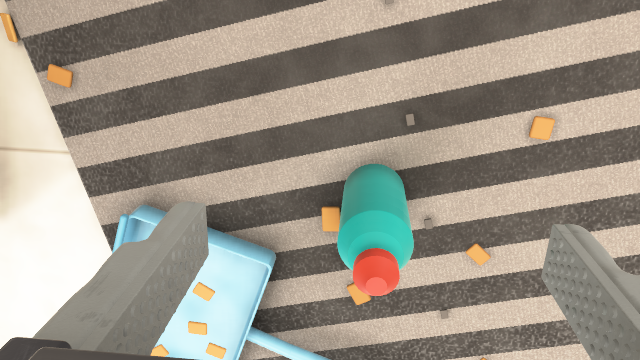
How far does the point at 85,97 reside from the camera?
527mm

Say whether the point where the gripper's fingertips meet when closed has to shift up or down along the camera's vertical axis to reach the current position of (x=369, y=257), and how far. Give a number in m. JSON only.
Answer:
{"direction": "down", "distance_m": 0.039}

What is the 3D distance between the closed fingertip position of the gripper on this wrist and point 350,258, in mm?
247

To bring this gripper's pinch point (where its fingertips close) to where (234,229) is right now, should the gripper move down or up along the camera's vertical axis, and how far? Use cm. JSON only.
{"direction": "down", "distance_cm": 3.8}

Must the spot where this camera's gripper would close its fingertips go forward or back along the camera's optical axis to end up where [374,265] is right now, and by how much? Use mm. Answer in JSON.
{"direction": "forward", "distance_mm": 205}

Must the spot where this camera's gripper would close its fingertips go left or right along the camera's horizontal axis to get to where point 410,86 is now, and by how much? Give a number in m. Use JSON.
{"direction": "right", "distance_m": 0.073}

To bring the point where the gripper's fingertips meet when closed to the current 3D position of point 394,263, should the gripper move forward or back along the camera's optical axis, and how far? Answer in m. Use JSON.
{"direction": "forward", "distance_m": 0.210}

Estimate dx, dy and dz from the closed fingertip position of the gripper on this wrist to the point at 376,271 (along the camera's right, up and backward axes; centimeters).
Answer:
(2.5, -4.8, -20.2)

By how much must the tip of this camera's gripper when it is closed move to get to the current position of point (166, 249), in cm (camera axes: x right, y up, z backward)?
(-5.9, 0.1, 2.9)

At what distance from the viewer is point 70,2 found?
49.2cm

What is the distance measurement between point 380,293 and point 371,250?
33mm

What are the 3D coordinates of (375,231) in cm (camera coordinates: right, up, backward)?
(4.5, -4.2, -39.7)

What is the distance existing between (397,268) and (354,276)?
3.3 cm

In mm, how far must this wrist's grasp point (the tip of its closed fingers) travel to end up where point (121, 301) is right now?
81

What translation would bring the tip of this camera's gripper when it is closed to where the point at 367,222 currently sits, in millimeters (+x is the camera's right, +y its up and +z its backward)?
(22, -15, -243)

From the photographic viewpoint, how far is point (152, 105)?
523 mm

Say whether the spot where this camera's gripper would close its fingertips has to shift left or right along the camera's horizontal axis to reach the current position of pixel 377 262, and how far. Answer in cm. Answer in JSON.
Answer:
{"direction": "right", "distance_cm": 2.6}

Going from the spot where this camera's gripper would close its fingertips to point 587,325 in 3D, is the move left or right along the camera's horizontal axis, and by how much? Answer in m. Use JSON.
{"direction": "right", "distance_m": 0.052}

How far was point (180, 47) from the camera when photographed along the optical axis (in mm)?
498

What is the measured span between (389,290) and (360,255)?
34 mm
